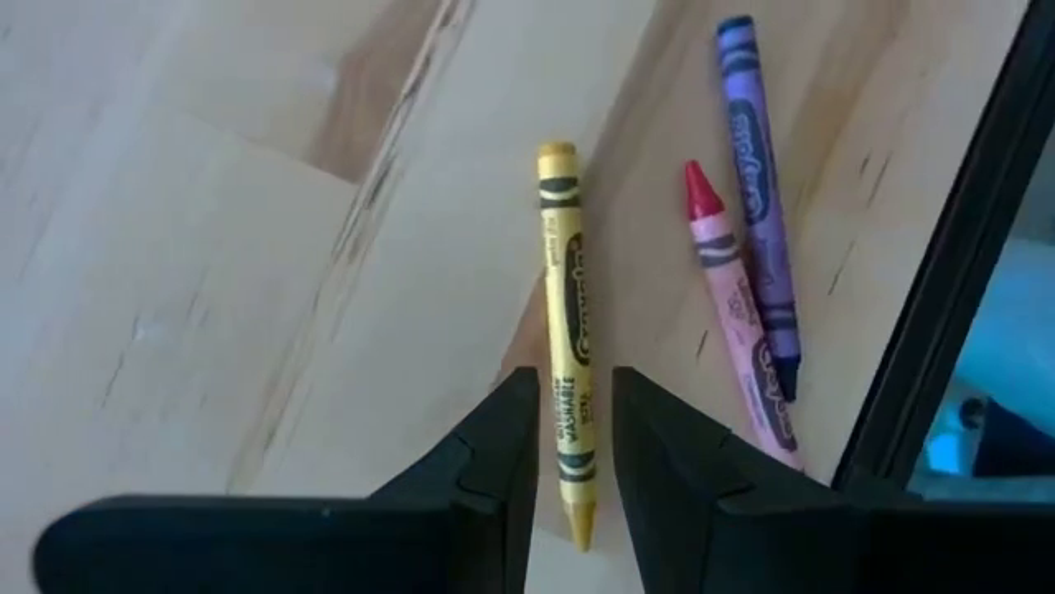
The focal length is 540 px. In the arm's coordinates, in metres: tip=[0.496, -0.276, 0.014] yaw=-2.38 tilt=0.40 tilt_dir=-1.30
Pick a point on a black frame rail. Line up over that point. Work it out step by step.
Black frame rail: at (940, 281)
Going straight down, the gripper lands at: (573, 390)
Error right in the image ≈ 0.105 m
Error up in the image ≈ 0.025 m
Image right, in the arm's axes = (cos(yaw), sin(yaw)) = (cos(-2.38), sin(-2.38)) = (-0.724, -0.690)
Image up, in the arm's axes = (-sin(yaw), cos(yaw)) = (0.690, -0.724)
Move = error right × image right + error up × image up = 0.105 × (-0.724, -0.690) + 0.025 × (0.690, -0.724) = (-0.059, -0.091) m
New position = tip + move = (0.496, -0.276) + (-0.059, -0.091) = (0.437, -0.367) m
Length of the move = √((-0.059)² + (-0.091)²) = 0.108 m
Lined up before the move (within 0.02 m)? 0.108 ≥ 0.02, so no
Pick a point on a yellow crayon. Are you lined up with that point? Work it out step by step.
Yellow crayon: at (564, 314)
Going straight down, the gripper lands at: (573, 390)
Error right in the image ≈ -0.002 m
Error up in the image ≈ 0.017 m
Image right, in the arm's axes = (cos(yaw), sin(yaw)) = (cos(-2.38), sin(-2.38)) = (-0.724, -0.690)
Image up, in the arm's axes = (-sin(yaw), cos(yaw)) = (0.690, -0.724)
Move = error right × image right + error up × image up = -0.002 × (-0.724, -0.690) + 0.017 × (0.690, -0.724) = (0.013, -0.011) m
New position = tip + move = (0.496, -0.276) + (0.013, -0.011) = (0.509, -0.287) m
Length of the move = √(0.013² + (-0.011)²) = 0.017 m
Lined up (within 0.02 m)? 0.017 < 0.02, so yes
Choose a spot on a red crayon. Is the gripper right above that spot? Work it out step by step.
Red crayon: at (726, 287)
Going straight down, the gripper lands at: (573, 390)
Error right in the image ≈ 0.038 m
Error up in the image ≈ 0.023 m
Image right, in the arm's axes = (cos(yaw), sin(yaw)) = (cos(-2.38), sin(-2.38)) = (-0.724, -0.690)
Image up, in the arm's axes = (-sin(yaw), cos(yaw)) = (0.690, -0.724)
Move = error right × image right + error up × image up = 0.038 × (-0.724, -0.690) + 0.023 × (0.690, -0.724) = (-0.012, -0.043) m
New position = tip + move = (0.496, -0.276) + (-0.012, -0.043) = (0.484, -0.319) m
Length of the move = √((-0.012)² + (-0.043)²) = 0.045 m
Lined up (within 0.02 m)? 0.045 ≥ 0.02, so no
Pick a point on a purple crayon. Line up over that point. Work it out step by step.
Purple crayon: at (757, 183)
Going straight down, the gripper lands at: (573, 390)
Error right in the image ≈ 0.045 m
Error up in the image ≈ 0.047 m
Image right, in the arm's axes = (cos(yaw), sin(yaw)) = (cos(-2.38), sin(-2.38)) = (-0.724, -0.690)
Image up, in the arm's axes = (-sin(yaw), cos(yaw)) = (0.690, -0.724)
Move = error right × image right + error up × image up = 0.045 × (-0.724, -0.690) + 0.047 × (0.690, -0.724) = (0.000, -0.065) m
New position = tip + move = (0.496, -0.276) + (0.000, -0.065) = (0.496, -0.341) m
Length of the move = √(0.000² + (-0.065)²) = 0.065 m
Lined up before the move (within 0.02 m)? 0.065 ≥ 0.02, so no
